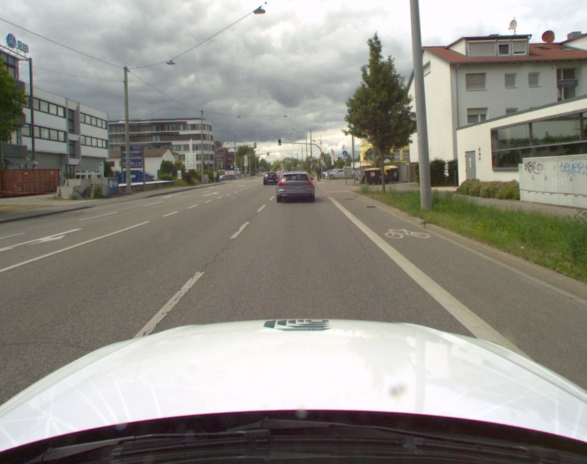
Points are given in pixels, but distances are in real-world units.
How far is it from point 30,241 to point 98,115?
220 ft

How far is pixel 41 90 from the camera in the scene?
4957 cm

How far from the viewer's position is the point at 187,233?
9801 mm

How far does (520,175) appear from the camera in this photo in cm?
1522

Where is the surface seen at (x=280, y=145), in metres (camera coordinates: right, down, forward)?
(-2.00, -13.83, 62.51)

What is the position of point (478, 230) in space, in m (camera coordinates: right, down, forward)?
(3.61, -0.05, 7.84)

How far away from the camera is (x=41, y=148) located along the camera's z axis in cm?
5031

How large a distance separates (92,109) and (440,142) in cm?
5740

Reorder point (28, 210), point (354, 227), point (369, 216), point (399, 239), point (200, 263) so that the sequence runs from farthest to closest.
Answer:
1. point (28, 210)
2. point (369, 216)
3. point (354, 227)
4. point (399, 239)
5. point (200, 263)

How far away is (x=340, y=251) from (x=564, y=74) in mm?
33304

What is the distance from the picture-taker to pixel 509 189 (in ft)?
53.1

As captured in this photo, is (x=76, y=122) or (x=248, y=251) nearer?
(x=248, y=251)

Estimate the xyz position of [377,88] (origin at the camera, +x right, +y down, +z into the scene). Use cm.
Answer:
(445, -749, 2013)

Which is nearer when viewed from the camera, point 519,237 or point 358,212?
point 519,237

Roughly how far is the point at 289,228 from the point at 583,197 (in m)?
9.09

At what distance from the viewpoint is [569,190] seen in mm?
12575

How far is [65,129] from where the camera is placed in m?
56.0

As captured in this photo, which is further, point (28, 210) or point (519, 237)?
point (28, 210)

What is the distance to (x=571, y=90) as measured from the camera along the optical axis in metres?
31.2

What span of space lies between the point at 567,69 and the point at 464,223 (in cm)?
3146

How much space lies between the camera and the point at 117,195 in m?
30.0

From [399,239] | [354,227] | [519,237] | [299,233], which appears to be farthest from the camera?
[354,227]

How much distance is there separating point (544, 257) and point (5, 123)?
68.4 ft
